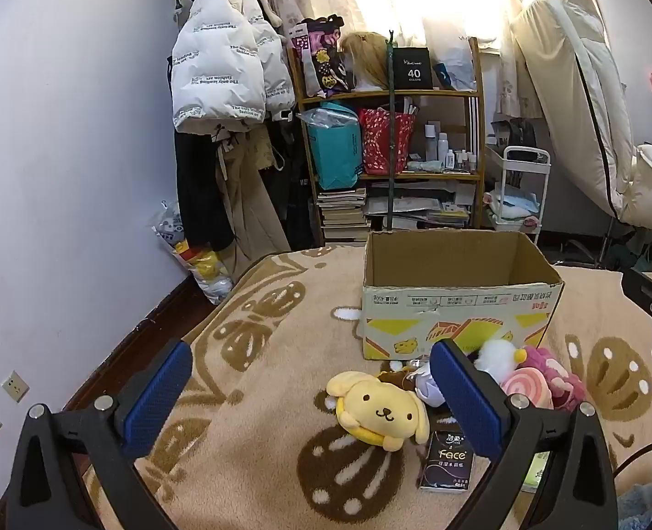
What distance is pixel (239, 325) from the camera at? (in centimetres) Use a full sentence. Pixel (239, 325) lies at roughly 44.2 centimetres from the camera.
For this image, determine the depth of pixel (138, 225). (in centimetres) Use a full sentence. Seen from the camera, pixel (138, 225) lies at a depth of 95.1 centimetres.
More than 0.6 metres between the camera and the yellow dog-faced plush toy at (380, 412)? no
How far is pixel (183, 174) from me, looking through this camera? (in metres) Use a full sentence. Measured from the camera, pixel (183, 174) is 0.904 metres away.
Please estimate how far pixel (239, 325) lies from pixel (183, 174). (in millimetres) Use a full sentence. In the real scene, pixel (239, 325) and pixel (183, 174) are separated by 734 millimetres, point to point.
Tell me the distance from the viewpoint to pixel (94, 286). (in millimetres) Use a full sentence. The depth of pixel (94, 286) is 785 millimetres.
